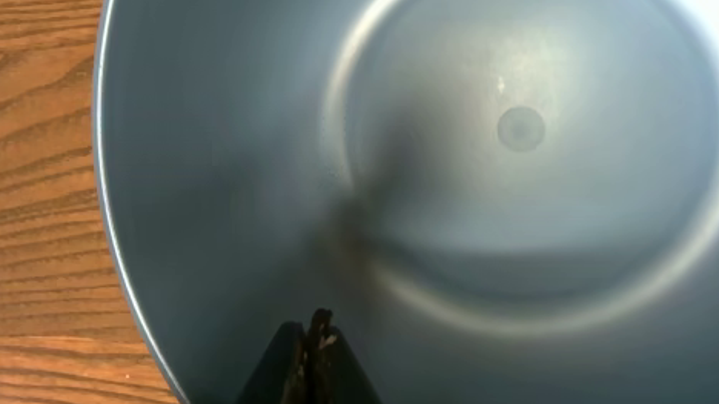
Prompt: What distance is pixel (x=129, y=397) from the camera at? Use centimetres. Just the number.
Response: 19.9

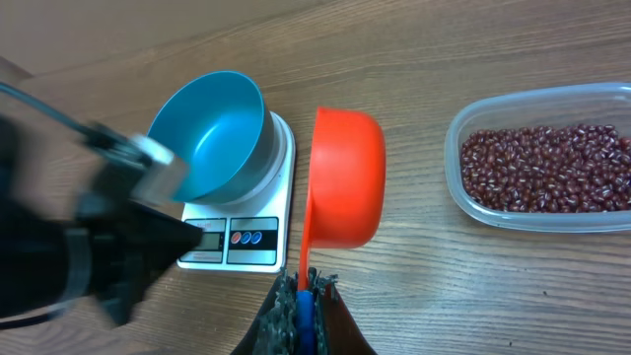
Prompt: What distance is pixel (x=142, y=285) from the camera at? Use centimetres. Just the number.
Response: 23.5

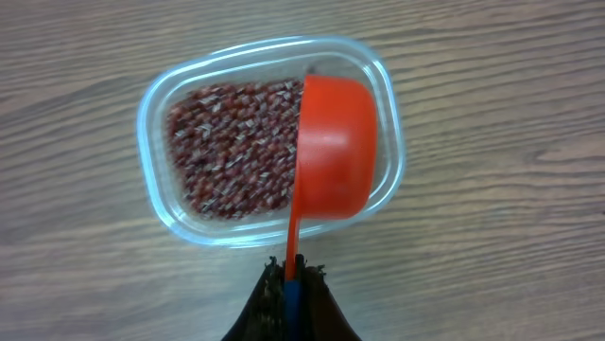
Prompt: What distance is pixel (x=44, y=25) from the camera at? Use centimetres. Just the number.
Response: 25.2

